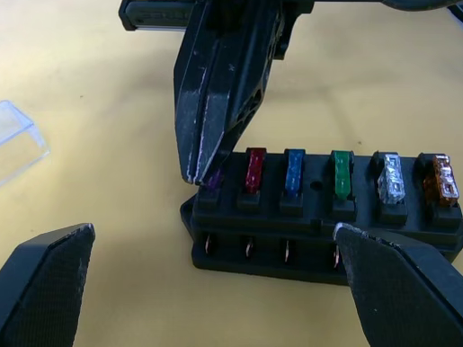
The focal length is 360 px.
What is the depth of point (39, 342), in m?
0.067
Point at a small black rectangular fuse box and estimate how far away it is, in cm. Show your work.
Position in the image: (280, 238)
Edge pixels: (322, 282), (326, 155)
Size in pixels = √((326 − 322)² + (282 − 155)²) = 127 px
Physical size ≈ 4.9 cm
Distance = focal length × physical size ÷ size in pixels = 360 × 4.9 ÷ 127 = 13.9 cm
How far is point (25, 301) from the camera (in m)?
0.063
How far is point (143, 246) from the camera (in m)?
0.158
